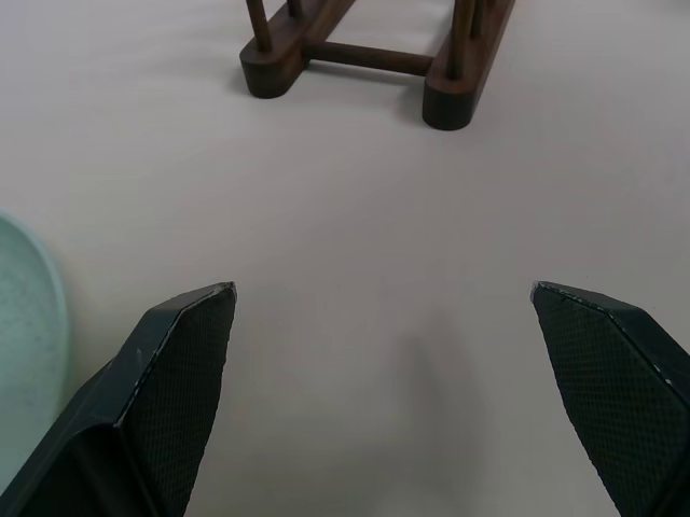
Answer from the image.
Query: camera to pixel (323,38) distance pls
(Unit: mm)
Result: 244 mm
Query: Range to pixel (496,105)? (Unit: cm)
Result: 20.3 cm
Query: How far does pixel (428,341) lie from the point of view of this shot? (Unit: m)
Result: 0.136 m
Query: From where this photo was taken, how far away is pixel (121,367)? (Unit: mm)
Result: 62 mm
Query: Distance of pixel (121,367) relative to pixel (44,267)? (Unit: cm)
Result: 11.9 cm
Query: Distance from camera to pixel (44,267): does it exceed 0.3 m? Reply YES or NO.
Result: NO
